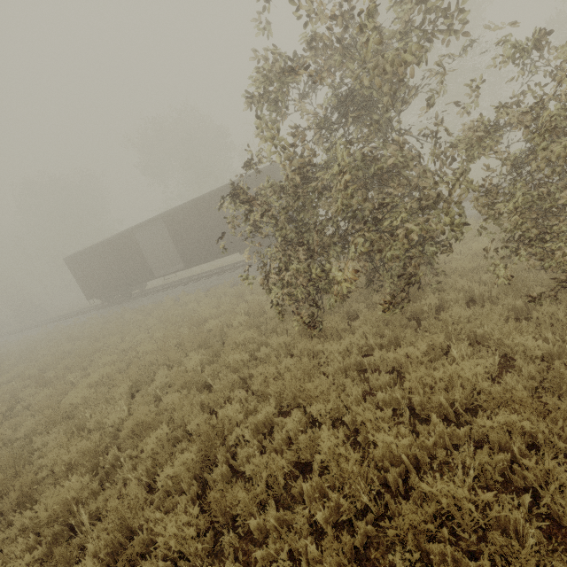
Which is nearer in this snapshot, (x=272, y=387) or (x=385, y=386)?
(x=385, y=386)

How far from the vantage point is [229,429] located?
4945 millimetres

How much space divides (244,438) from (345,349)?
2616 millimetres

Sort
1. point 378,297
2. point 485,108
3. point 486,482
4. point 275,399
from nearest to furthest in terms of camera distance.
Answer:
point 486,482, point 275,399, point 378,297, point 485,108

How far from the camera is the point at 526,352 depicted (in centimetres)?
434

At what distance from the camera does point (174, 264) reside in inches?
903

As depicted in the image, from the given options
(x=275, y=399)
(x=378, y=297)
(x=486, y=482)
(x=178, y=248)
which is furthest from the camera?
(x=178, y=248)

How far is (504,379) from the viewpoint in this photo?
163 inches

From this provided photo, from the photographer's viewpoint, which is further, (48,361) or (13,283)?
(13,283)

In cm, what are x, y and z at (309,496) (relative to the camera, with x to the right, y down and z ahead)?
(33, 268, 356)

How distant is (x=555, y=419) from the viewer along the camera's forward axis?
3297mm

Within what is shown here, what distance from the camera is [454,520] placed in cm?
279

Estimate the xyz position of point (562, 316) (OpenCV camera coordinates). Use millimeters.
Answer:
(4388, 523, 4465)

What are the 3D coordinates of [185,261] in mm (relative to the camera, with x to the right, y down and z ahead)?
(-6297, -1396, 18234)

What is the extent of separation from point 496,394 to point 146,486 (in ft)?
18.0

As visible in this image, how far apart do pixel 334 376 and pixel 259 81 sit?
6.18m

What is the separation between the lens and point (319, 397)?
489 centimetres

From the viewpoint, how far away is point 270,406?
5.16m

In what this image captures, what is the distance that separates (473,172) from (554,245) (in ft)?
80.7

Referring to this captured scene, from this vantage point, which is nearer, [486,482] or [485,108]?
[486,482]

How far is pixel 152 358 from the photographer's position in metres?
9.35

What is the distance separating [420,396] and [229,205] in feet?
19.4

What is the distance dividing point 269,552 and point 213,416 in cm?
226
